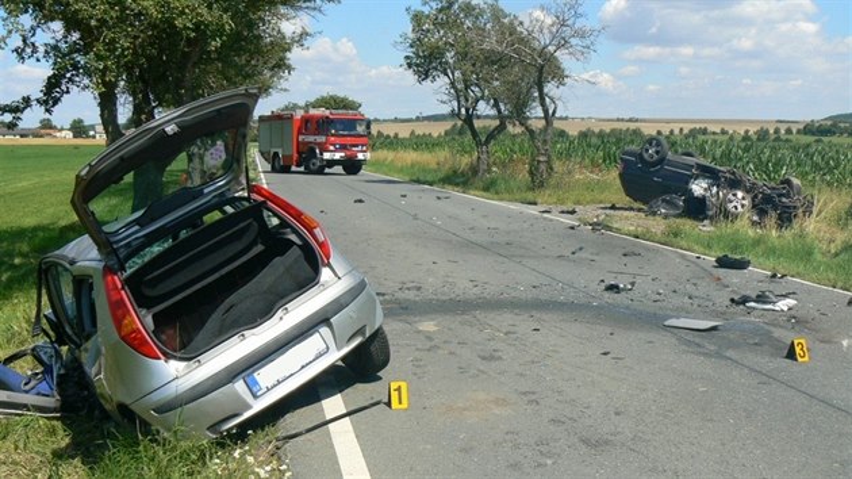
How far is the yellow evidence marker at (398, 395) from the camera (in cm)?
637.1
